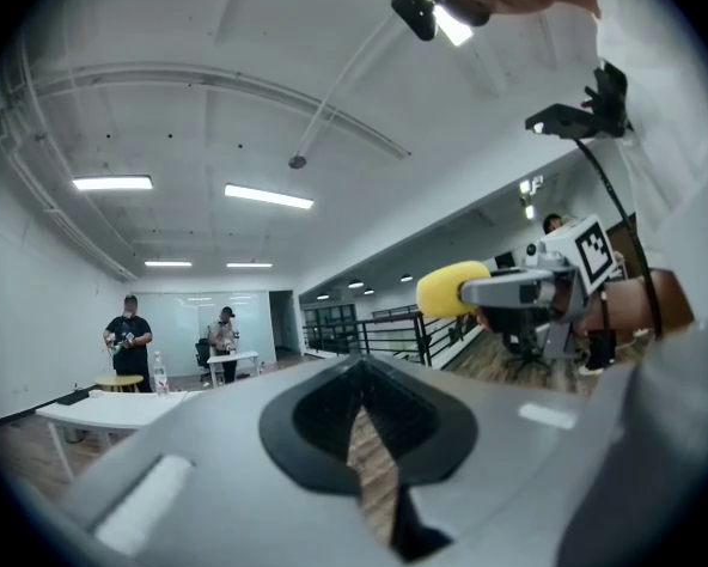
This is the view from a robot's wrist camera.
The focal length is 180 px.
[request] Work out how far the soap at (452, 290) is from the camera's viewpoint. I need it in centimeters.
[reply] 17.7 centimeters
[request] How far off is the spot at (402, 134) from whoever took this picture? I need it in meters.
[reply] 1.979 meters
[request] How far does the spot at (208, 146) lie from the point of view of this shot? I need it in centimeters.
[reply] 166.0 centimeters
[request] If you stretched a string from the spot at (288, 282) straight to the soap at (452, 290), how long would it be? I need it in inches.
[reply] 244.8 inches
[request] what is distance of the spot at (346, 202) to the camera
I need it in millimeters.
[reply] 3647 millimeters
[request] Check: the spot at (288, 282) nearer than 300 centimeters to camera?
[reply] No
